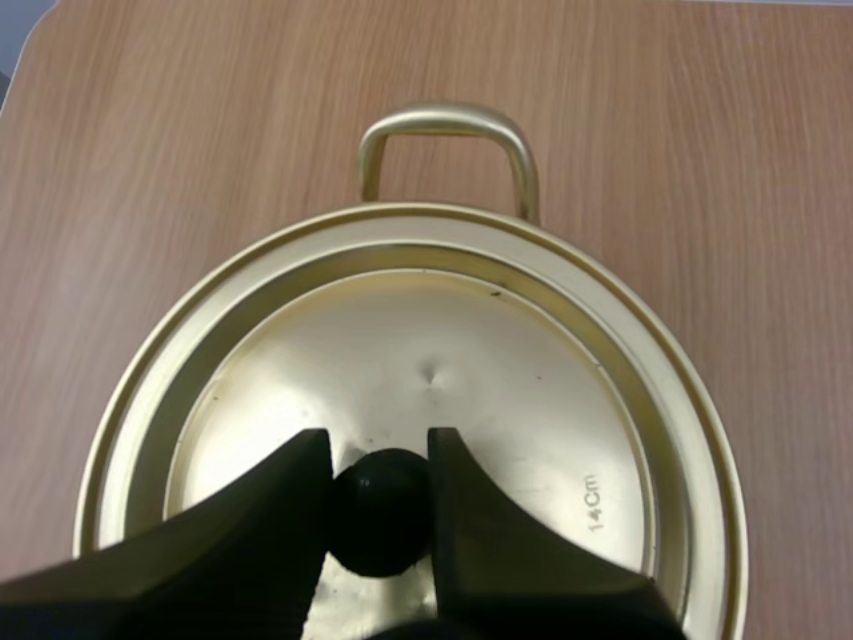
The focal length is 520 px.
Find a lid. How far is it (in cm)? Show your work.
Position in the image: (375, 323)
Edge pixels: (168, 314), (704, 388)
Apparent size = sqrt((704 - 168)^2 + (388 - 314)^2) = 541 px
Physical size: about 14.6 cm
Distance from the camera = focal length * physical size / apparent size = 520 * 14.6 / 541 = 14.0 cm
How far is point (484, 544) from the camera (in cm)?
6.6
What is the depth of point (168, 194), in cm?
24.4
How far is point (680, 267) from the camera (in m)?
0.215
